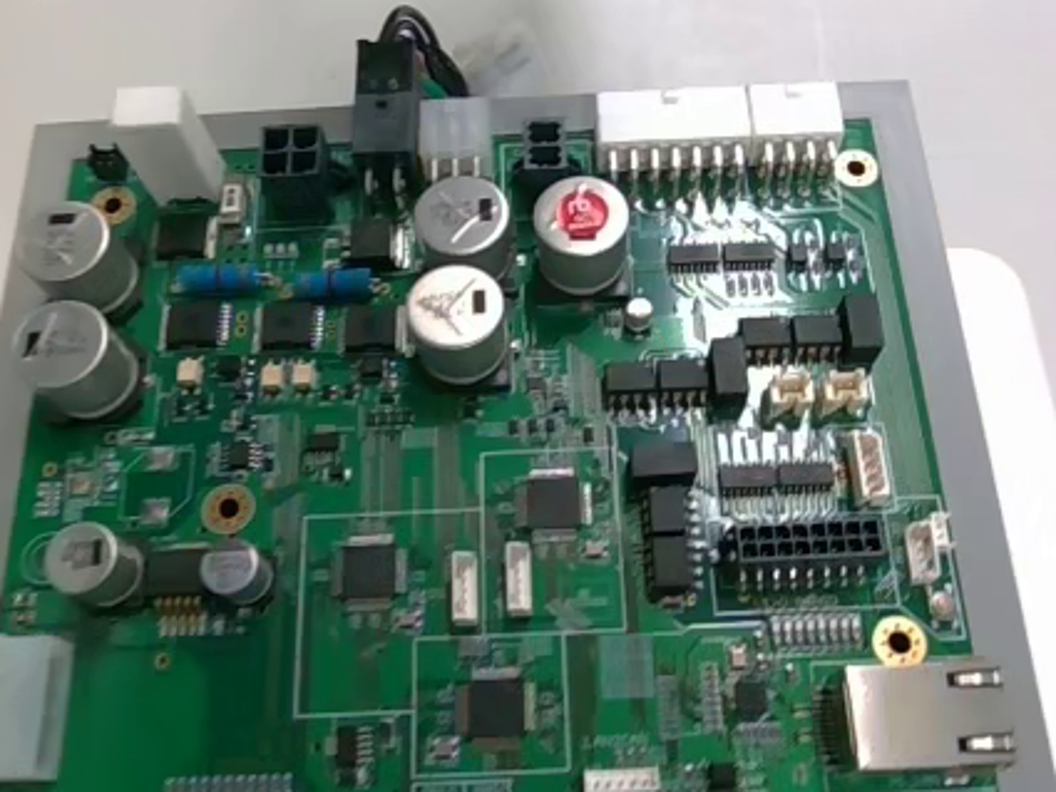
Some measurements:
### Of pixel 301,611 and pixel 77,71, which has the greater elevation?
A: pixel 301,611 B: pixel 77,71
A

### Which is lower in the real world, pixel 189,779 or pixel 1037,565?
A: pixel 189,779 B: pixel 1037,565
B

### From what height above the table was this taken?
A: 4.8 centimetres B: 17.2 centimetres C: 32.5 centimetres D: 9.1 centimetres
C

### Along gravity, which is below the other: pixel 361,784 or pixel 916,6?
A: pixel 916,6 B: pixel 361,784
A

